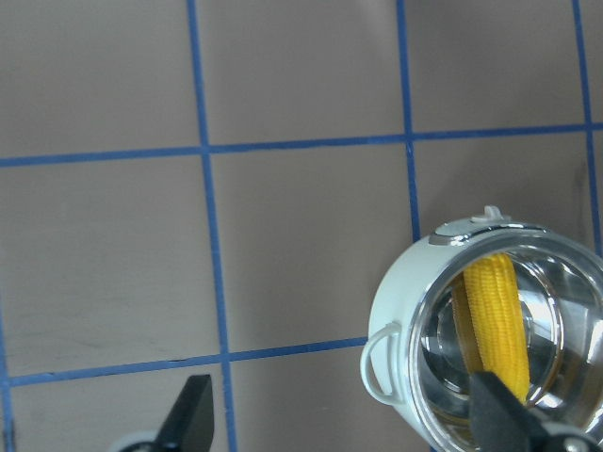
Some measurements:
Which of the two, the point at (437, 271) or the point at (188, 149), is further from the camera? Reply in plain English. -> The point at (188, 149), I'd say.
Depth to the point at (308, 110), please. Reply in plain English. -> Somewhere near 51.8 centimetres.
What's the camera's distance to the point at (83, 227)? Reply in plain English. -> It's 48.7 centimetres away.
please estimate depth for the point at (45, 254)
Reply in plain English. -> 48.2 centimetres from the camera.
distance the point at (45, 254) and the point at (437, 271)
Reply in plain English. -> Approximately 41.7 centimetres.
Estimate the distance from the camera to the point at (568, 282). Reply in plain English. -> I'd say 45.9 centimetres.
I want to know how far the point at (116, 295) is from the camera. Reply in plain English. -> 49.0 centimetres.
